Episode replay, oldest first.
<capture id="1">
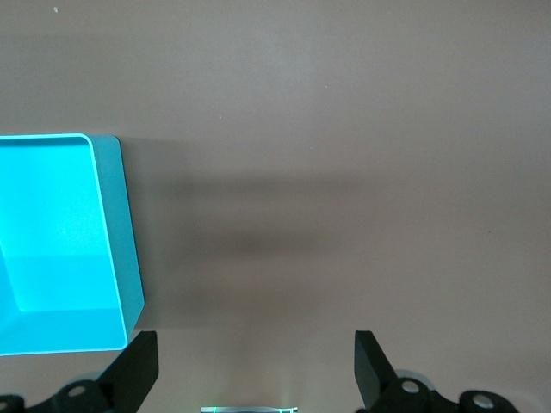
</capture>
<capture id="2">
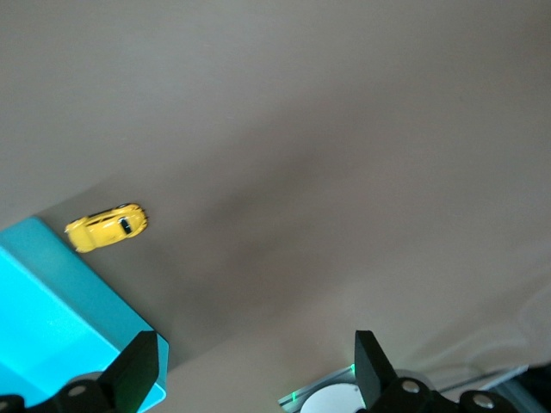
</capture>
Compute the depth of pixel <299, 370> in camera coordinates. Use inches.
About 25.3 inches

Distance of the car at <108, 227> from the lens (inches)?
About 18.0 inches

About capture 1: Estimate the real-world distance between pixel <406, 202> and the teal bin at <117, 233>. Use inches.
About 17.8 inches

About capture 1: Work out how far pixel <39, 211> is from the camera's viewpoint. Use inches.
About 21.3 inches

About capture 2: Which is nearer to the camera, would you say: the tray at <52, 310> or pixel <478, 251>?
The tray at <52, 310>

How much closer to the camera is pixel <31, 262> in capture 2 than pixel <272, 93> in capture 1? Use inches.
4.3 inches

